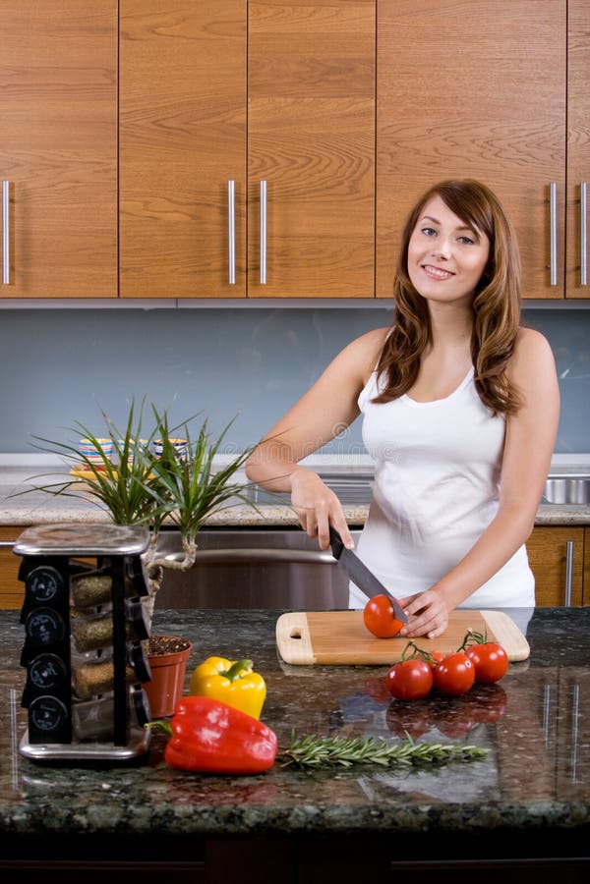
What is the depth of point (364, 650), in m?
1.50
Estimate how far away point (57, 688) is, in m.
1.06
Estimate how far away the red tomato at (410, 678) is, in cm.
125.1
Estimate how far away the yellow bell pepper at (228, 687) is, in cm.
113.8
